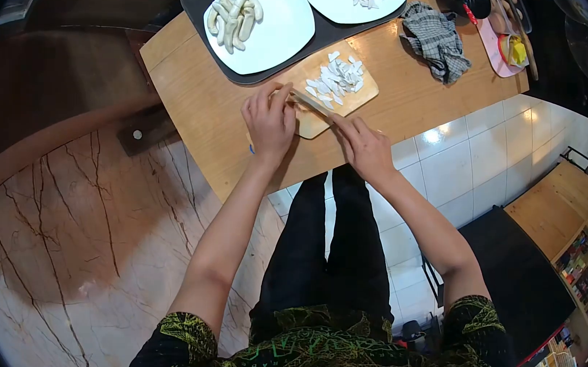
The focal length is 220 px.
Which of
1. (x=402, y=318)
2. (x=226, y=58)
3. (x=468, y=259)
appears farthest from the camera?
(x=402, y=318)

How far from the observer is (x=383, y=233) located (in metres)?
1.40

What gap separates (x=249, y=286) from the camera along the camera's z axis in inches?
31.18

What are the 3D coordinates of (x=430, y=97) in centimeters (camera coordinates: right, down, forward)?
(32.2, -20.3, 42.5)

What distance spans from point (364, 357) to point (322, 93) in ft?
1.52

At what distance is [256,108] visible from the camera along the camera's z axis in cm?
38.0

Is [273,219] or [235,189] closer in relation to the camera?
[235,189]

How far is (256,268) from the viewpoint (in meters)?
0.88

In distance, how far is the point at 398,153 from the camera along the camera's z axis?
1.12m

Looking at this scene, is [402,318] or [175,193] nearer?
[175,193]

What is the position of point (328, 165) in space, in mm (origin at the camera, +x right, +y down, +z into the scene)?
(83, -44, 531)

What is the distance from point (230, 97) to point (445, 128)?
116.3cm

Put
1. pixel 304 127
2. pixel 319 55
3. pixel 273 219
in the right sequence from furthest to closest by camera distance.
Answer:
1. pixel 273 219
2. pixel 304 127
3. pixel 319 55

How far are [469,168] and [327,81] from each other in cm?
124.8

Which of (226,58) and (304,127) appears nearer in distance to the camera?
(304,127)

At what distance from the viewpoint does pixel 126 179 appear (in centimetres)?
46.6

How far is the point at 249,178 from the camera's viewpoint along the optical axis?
41.9 centimetres

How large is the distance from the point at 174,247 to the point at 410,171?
3.968 ft

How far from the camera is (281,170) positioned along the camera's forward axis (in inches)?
21.30

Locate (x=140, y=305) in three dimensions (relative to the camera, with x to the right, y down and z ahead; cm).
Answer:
(-35.1, 27.8, 36.1)

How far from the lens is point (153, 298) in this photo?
0.40m

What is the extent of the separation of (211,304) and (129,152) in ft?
1.59

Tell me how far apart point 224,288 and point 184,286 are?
7.2 cm
